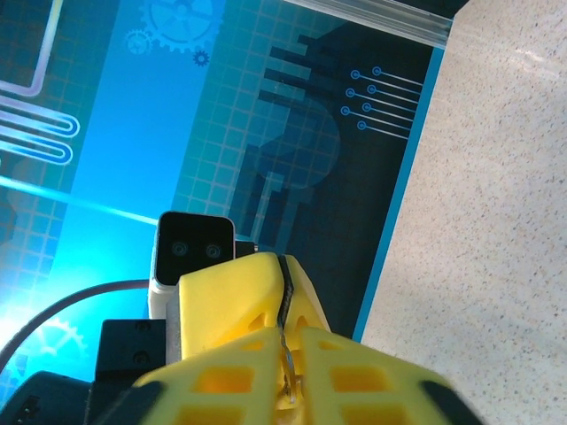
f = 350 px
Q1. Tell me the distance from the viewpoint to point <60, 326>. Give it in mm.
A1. It's about 667 mm away.

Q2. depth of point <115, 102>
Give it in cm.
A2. It's 65.3 cm away.

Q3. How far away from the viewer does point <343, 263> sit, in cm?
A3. Approximately 69.2 cm.

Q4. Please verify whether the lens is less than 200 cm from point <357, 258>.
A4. Yes.

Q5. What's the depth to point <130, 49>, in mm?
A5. The depth is 652 mm.

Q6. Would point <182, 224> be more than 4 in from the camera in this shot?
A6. Yes.

